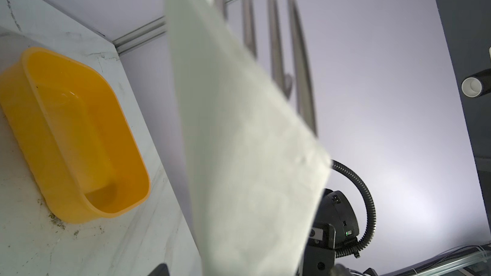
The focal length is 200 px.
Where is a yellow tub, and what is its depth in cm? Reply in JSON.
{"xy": [71, 131], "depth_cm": 36.2}
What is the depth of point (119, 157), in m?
0.41
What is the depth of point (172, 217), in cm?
57.9
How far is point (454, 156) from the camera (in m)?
0.67
